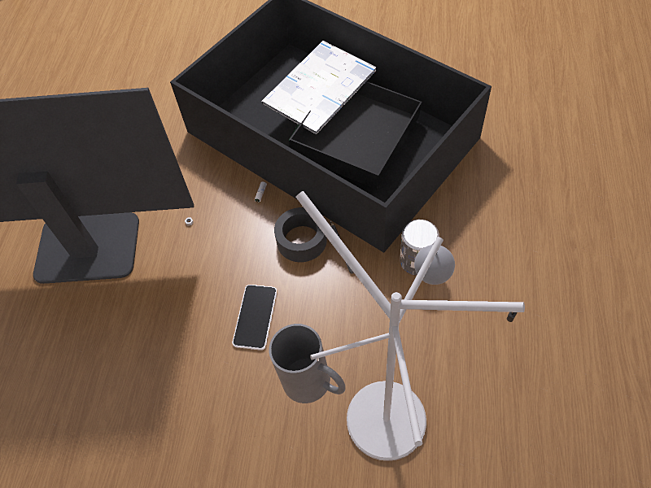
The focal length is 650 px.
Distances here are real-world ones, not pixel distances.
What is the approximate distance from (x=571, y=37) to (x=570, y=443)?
1.090 metres

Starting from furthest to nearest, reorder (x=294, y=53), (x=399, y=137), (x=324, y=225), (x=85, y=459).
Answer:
(x=294, y=53)
(x=399, y=137)
(x=85, y=459)
(x=324, y=225)

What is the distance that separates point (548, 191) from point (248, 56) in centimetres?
80.8

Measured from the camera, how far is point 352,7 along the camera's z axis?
1.840 metres

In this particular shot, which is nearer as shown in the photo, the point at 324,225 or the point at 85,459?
the point at 324,225

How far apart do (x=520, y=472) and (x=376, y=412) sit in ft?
0.896

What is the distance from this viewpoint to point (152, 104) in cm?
108.5

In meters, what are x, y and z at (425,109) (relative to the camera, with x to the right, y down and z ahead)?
(0.248, -0.332, 1.601)

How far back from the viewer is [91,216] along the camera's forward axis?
1.488m

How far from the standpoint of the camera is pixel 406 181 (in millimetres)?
1293

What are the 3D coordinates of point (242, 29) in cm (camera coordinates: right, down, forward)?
(-20.1, -52.2, 158.0)

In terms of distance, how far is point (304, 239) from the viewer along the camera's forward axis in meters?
1.436

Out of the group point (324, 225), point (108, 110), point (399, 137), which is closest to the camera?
point (324, 225)

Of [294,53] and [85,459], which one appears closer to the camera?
[85,459]

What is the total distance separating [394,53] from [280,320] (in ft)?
2.256

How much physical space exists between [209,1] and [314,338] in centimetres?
134.2

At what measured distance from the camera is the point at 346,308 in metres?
1.340

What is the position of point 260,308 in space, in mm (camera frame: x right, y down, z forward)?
(-134, 134, 1342)

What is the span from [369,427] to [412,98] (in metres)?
0.821

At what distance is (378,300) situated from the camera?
83.1cm

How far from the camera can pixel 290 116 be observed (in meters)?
1.513

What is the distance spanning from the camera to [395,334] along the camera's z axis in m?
0.829
